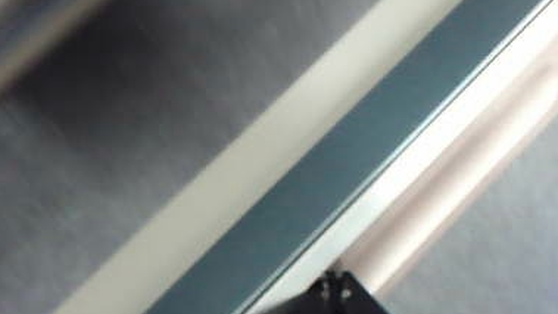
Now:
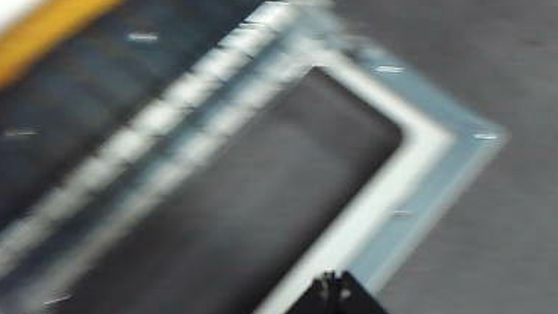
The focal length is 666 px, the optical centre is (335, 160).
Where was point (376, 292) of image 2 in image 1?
[443, 239]
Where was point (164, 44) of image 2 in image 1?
out of view
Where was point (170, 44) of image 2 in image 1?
out of view
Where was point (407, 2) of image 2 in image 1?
out of view
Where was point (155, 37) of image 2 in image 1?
out of view
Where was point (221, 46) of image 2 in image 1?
out of view
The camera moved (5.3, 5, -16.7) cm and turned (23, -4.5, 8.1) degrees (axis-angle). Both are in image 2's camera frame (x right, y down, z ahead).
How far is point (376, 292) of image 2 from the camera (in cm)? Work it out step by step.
Same point in image 1: (443, 239)
Lens distortion: small
With the camera's turn undone = (443, 239) rotated by (-23, 4.5, -8.1) degrees = (550, 520)
Disparity in y = 520 − 292 = 228 px
Pixels from centre = 520 − 160 = 360 px
Depth = (focal length × move down − pixels from centre × move ahead) / disparity = (666 × 5 − 360 × (-16.7)) / 228 = (3330 − (-6012)) / 228 = 9342 / 228 = 41.0 cm
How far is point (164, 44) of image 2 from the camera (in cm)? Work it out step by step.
Same point in image 1: out of view, so can't triangulate
Estimated depth ≈ 47.3 cm
